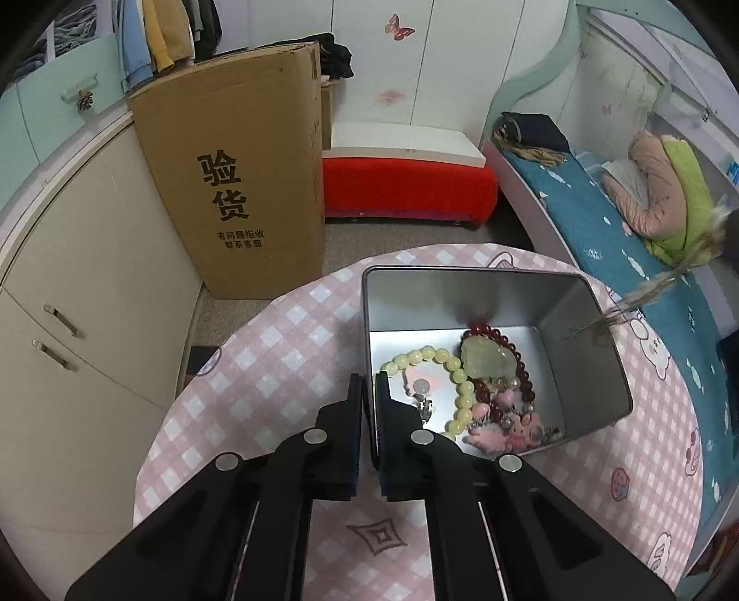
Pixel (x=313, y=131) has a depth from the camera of 24.8 inches.
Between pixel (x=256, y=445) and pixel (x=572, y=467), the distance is 8.5 inches.
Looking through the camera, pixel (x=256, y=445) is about 5.8 inches away.
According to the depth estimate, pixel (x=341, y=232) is 50.0 inches from the camera.
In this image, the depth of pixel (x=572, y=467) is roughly 5.7 inches.
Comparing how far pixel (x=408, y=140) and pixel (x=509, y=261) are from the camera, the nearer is pixel (x=509, y=261).
